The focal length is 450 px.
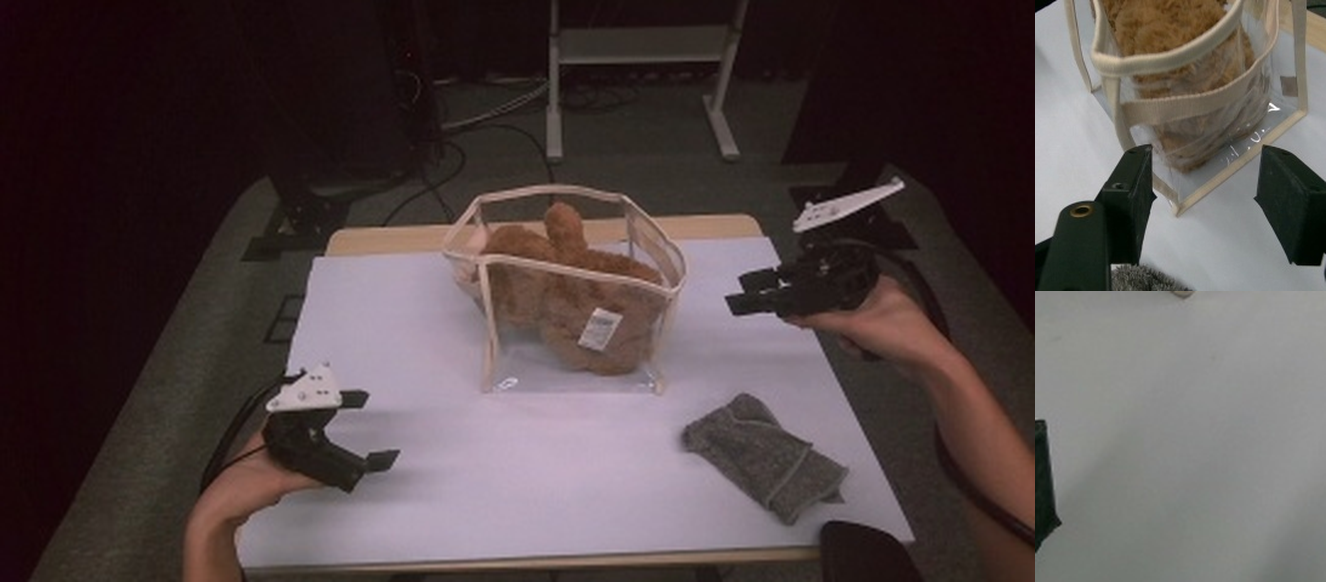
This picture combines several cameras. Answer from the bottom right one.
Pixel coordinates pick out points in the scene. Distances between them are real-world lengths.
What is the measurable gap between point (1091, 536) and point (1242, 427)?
0.081 m

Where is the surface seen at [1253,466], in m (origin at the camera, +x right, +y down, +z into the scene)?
(0.033, 0.013, 0.197)

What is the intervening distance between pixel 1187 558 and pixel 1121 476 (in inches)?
1.77

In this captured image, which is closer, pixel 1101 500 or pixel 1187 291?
pixel 1101 500

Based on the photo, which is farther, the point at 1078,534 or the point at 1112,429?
the point at 1112,429

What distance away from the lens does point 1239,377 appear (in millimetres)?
220

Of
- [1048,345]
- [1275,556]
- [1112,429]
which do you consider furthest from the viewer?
[1048,345]

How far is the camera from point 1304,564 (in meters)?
0.177

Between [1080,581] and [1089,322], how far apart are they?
0.428ft

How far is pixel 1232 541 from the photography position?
0.182 metres

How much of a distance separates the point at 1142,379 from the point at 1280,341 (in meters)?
0.076

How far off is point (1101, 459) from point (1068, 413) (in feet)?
0.097

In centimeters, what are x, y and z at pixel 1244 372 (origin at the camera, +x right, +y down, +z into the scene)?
(3.3, -3.3, 22.2)

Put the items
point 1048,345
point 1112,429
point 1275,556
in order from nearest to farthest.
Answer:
1. point 1275,556
2. point 1112,429
3. point 1048,345

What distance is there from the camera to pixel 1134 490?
19.3cm

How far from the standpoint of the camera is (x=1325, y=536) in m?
0.182

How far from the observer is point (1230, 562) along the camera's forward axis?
0.178 meters

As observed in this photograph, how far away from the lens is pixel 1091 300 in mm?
245

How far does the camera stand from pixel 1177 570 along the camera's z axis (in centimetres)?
17.7

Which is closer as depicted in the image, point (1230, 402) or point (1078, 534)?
point (1078, 534)

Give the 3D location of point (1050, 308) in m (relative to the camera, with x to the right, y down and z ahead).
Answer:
(-0.070, -0.069, 0.242)

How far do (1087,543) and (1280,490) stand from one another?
82 mm

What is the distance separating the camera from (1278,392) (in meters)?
0.216
